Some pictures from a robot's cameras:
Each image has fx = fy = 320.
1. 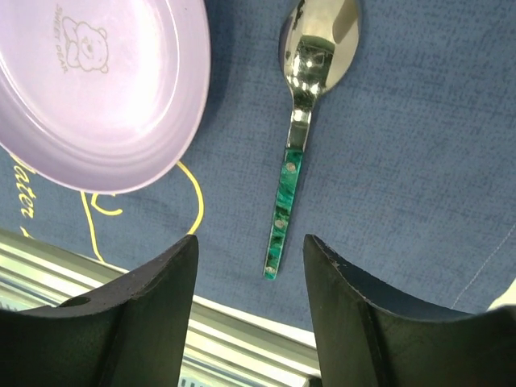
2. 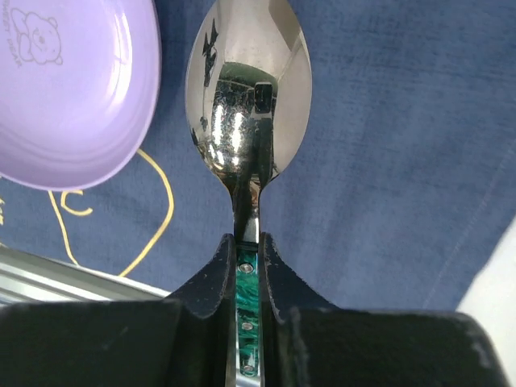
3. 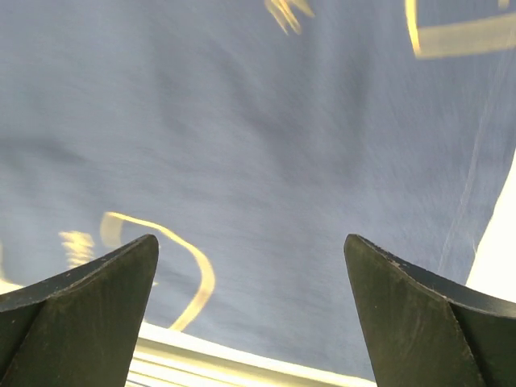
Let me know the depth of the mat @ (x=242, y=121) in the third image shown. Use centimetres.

Roughly 26.3 cm from the viewpoint.

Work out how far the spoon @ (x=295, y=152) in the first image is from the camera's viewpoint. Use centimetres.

Approximately 20.2 cm.

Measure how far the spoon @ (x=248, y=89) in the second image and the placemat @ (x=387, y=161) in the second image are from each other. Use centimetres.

11.5 cm or so.

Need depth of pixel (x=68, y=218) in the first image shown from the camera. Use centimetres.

About 29.1 cm from the camera.

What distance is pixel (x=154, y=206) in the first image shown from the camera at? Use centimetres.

Looks like 25.8 cm.

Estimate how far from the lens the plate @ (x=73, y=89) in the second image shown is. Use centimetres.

It's roughly 21.2 cm from the lens.

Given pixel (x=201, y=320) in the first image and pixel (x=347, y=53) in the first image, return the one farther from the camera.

Pixel (x=201, y=320) in the first image is deeper.

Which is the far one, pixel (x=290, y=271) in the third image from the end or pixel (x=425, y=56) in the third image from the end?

It would be pixel (x=290, y=271) in the third image from the end.

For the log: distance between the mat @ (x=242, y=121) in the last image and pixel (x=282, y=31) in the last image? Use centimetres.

Approximately 7.4 cm.

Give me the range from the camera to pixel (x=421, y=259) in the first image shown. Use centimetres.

Pixel (x=421, y=259) in the first image shown sits about 22.0 cm away.

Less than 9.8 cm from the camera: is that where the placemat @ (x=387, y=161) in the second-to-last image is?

no

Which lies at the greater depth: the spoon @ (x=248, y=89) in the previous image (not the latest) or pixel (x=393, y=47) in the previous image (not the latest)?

Pixel (x=393, y=47) in the previous image (not the latest) is the more distant one.

